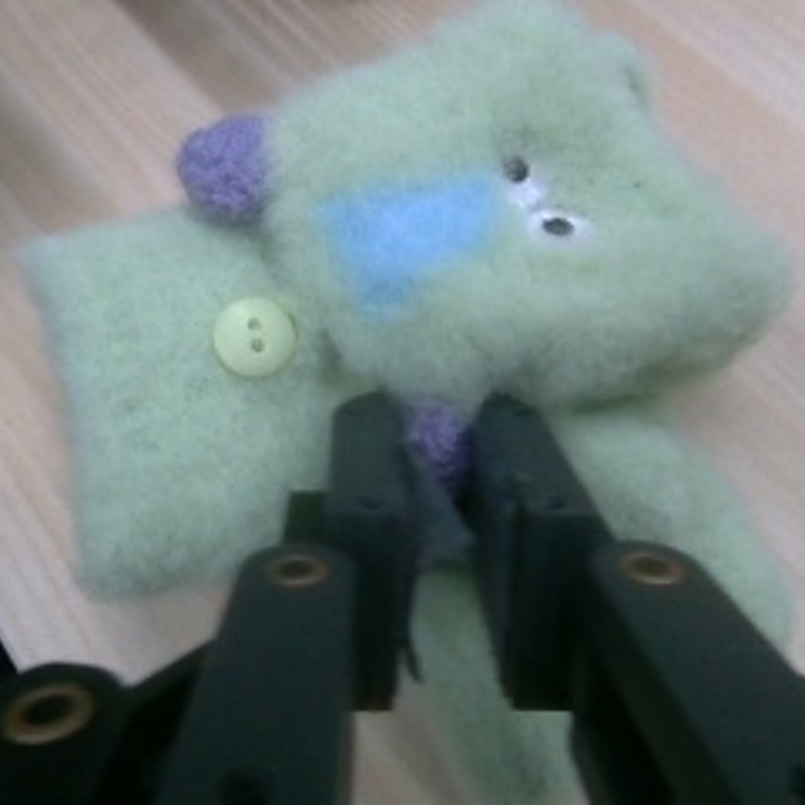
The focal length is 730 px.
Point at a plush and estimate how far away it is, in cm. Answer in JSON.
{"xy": [447, 239], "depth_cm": 9.9}
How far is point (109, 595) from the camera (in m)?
0.097
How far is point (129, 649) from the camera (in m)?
0.125
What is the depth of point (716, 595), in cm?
6.3
